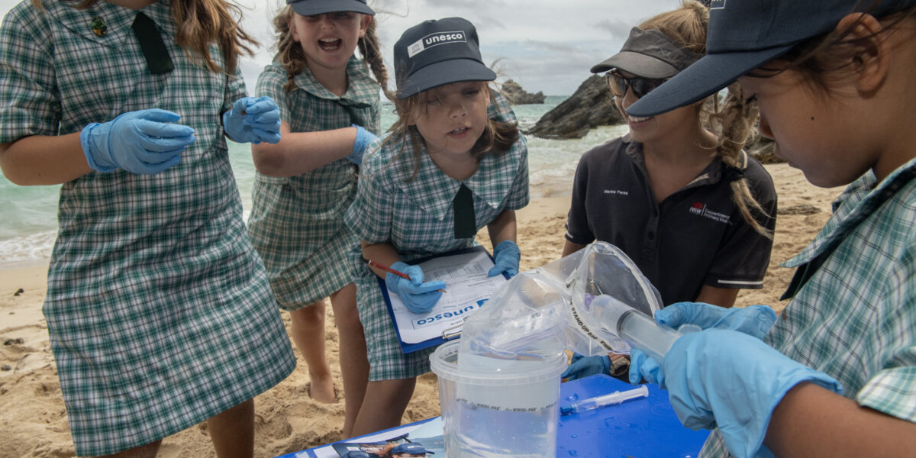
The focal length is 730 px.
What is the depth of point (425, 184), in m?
1.452
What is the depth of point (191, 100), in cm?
131.0
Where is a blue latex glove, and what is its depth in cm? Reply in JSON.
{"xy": [719, 317], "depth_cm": 100.0}
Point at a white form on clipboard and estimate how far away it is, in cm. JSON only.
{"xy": [450, 302], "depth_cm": 138.5}
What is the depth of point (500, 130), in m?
1.516
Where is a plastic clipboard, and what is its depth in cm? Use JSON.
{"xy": [445, 333], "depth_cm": 131.7}
